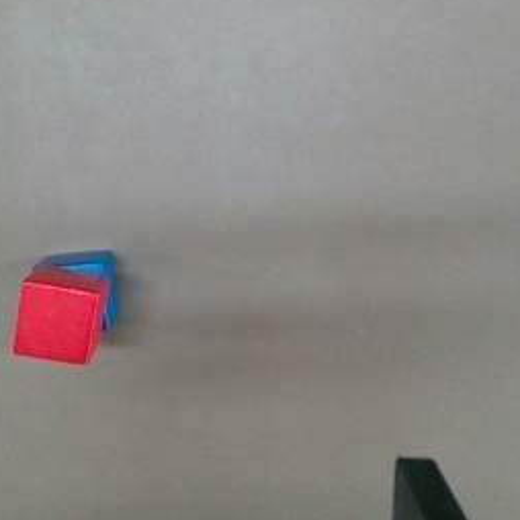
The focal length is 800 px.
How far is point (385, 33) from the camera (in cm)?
57.8
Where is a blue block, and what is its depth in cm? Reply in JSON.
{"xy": [89, 263], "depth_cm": 55.3}
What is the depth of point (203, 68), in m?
0.581
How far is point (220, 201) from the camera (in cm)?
58.9
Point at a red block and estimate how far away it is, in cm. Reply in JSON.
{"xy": [62, 304], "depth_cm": 49.2}
